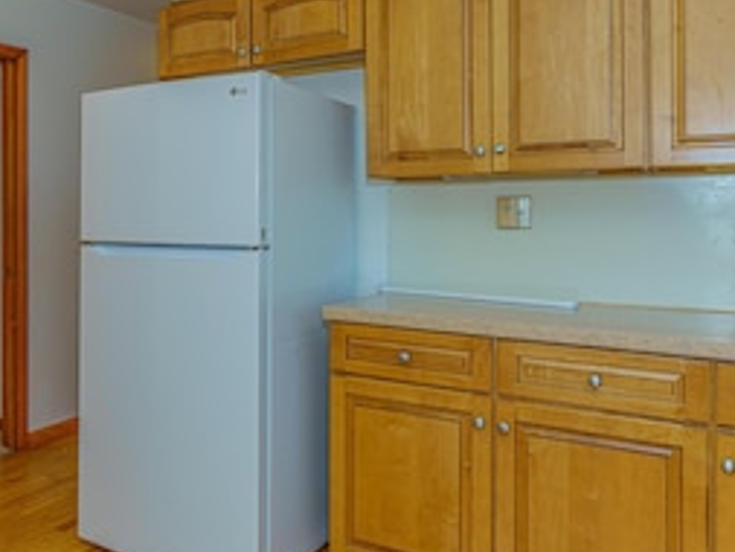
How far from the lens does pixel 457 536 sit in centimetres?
251

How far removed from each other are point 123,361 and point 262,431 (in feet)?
1.90

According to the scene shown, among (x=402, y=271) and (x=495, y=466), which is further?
(x=402, y=271)

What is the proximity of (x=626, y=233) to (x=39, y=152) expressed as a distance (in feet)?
8.61

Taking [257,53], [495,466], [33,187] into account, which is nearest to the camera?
[495,466]

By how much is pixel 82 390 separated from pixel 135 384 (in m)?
0.26

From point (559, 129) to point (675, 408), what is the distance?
802 millimetres

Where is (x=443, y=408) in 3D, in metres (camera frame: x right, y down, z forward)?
(0.18, 0.37, 2.48)

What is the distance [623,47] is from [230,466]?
167 centimetres

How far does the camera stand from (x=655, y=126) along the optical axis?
2.40m

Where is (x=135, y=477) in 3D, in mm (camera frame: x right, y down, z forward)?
(-811, 698, 2703)

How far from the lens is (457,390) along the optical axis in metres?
2.46

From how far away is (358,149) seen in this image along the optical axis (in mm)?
3069

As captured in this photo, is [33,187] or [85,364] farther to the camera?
[33,187]

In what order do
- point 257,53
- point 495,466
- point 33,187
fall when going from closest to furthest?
1. point 495,466
2. point 257,53
3. point 33,187

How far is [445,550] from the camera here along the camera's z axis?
2.52 metres

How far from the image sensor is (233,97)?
8.00 feet

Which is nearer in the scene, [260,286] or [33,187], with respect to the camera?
[260,286]

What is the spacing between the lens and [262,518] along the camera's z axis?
254 cm

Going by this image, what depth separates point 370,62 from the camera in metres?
2.70

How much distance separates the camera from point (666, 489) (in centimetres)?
228

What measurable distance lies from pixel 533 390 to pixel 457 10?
1.16m

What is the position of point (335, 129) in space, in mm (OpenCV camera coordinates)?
(-133, -528, 2879)
